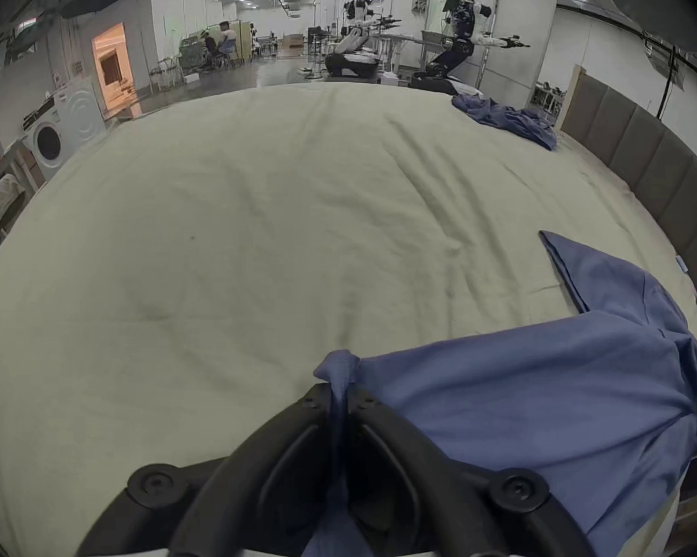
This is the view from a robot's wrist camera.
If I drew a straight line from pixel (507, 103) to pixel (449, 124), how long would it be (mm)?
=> 2832
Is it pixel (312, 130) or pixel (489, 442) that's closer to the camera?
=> pixel (489, 442)
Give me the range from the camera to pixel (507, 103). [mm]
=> 2013
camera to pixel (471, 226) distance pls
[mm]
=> 209
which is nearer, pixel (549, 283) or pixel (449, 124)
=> pixel (549, 283)
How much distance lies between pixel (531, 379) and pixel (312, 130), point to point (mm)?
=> 376
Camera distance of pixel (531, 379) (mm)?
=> 117
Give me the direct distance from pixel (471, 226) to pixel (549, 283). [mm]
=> 90
